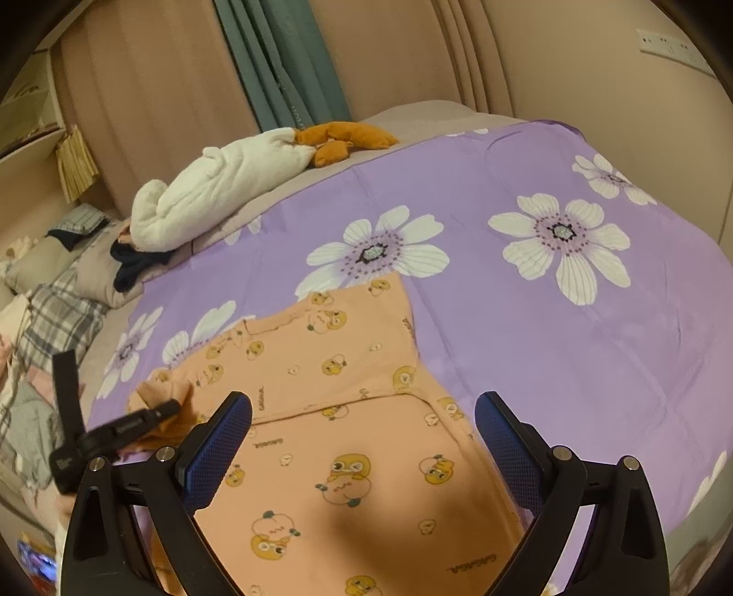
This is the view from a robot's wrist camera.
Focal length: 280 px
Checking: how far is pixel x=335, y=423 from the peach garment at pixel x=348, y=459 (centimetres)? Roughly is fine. 4 centimetres
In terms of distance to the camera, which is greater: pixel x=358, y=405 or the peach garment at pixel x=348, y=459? pixel x=358, y=405
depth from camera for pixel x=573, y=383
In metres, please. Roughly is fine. 0.19 metres
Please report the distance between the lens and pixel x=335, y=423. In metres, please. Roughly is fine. 0.24 metres
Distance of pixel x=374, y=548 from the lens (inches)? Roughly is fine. 6 inches
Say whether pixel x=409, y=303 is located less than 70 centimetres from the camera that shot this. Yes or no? yes
